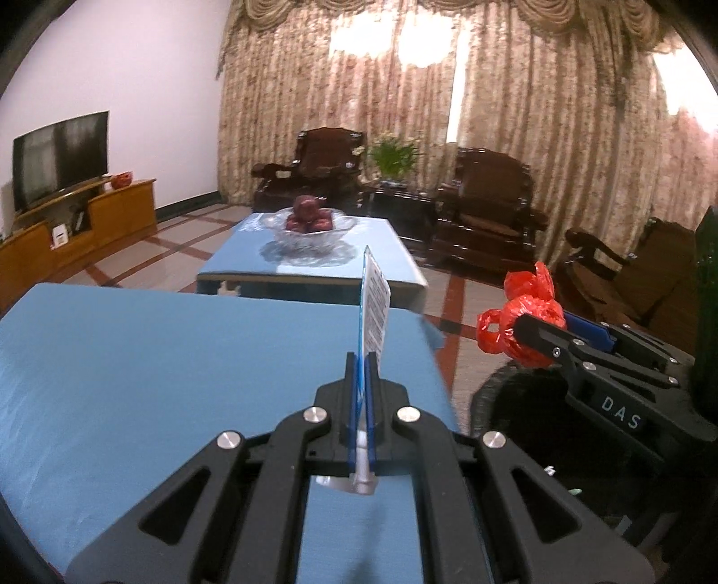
Let me know the depth of the white tube located at <374, 309>.
A) 0.68 m
B) 0.14 m
C) 1.49 m
D) 0.31 m
-> B)
Let me know the depth of the blue table located at <157, 359>.
A) 0.19 m
B) 0.11 m
C) 0.35 m
-> C)
Let me know the depth of the point at <458, 96>.
A) 1.24 m
B) 2.01 m
-> B)
Let me know the depth of the point at <126, 250>.
A) 1.88 m
B) 3.72 m
C) 0.95 m
D) 0.48 m
-> A)
Let me know the depth of the point at <411, 164>.
A) 3.18 m
B) 1.33 m
C) 2.06 m
-> C)
